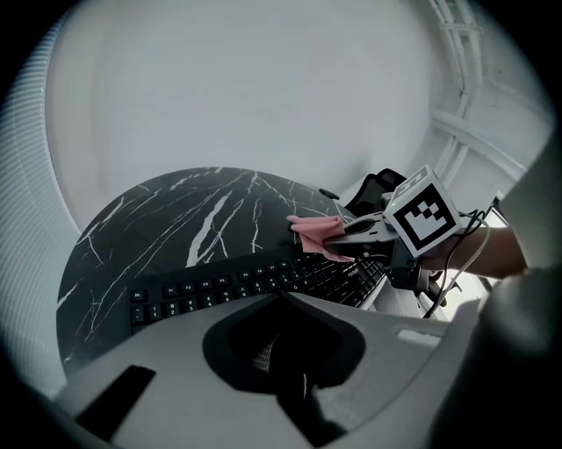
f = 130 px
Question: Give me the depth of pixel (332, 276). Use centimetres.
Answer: 19.5 centimeters

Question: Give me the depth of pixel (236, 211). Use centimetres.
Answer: 28.3 centimeters

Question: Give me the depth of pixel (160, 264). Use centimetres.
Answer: 14.0 centimeters

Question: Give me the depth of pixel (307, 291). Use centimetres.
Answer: 16.2 centimeters

